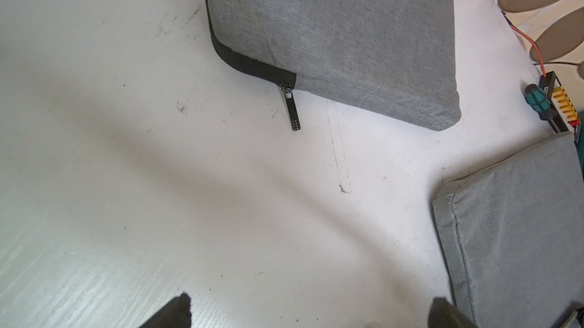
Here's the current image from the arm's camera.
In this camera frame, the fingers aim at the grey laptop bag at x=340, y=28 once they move up.
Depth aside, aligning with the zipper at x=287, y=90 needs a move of 2 cm to the left and 5 cm up.
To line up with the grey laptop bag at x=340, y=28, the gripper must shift right.
